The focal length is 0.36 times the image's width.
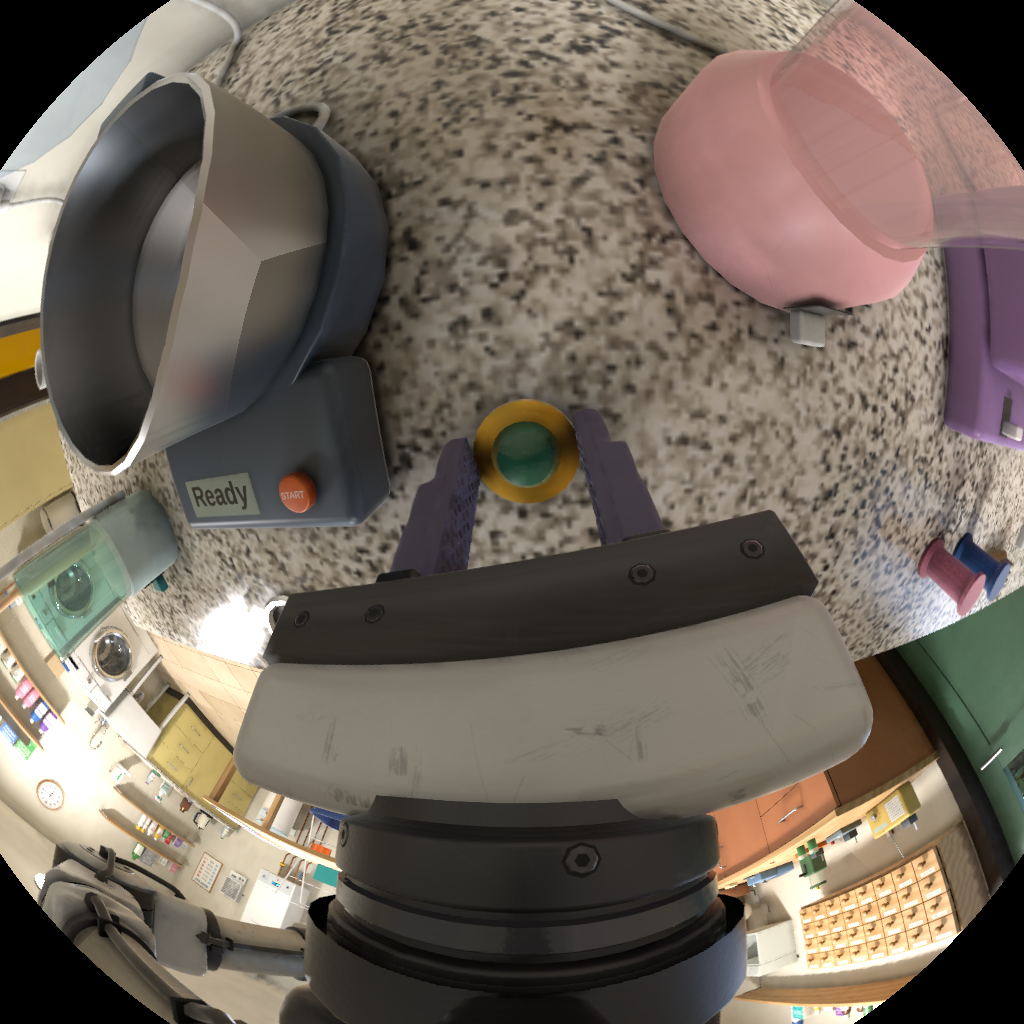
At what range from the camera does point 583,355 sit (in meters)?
0.15

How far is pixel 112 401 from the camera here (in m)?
0.10

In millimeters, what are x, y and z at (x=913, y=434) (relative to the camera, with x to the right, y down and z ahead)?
(261, -50, 135)

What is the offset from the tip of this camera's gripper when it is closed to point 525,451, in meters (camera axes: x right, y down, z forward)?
(0.000, 0.005, -0.012)

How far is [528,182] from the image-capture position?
0.386 ft

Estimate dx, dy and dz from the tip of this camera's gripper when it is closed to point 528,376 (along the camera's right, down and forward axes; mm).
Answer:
(2, -32, 7)

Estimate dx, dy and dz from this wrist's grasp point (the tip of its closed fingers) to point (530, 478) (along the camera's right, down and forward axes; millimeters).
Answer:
(2, 15, -6)

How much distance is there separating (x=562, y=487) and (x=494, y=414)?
0.135ft

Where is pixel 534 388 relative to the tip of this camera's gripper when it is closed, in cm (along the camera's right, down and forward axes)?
(0.5, -2.7, 0.9)

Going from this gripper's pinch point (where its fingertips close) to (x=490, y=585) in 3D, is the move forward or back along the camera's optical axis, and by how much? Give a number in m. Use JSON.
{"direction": "back", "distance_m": 0.084}

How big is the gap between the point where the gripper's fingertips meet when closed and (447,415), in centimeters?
4.3

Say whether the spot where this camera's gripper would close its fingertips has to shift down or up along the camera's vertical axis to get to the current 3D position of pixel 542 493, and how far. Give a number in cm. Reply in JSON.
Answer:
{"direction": "down", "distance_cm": 2.0}

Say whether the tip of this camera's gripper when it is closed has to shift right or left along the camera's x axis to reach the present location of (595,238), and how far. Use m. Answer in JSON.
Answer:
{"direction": "right", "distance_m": 0.031}

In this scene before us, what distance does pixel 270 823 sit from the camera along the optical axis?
5.245ft

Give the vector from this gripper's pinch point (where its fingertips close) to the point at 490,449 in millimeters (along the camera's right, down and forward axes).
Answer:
(-14, 3, -2)

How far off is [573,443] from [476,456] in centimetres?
4.0

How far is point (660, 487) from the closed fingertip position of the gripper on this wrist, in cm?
7.3

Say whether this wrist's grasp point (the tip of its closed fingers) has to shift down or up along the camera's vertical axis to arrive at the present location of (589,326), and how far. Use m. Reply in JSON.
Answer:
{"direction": "up", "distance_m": 0.053}

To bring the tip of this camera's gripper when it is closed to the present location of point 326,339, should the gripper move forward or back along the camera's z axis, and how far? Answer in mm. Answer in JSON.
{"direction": "back", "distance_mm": 25}

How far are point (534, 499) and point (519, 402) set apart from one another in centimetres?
4.1
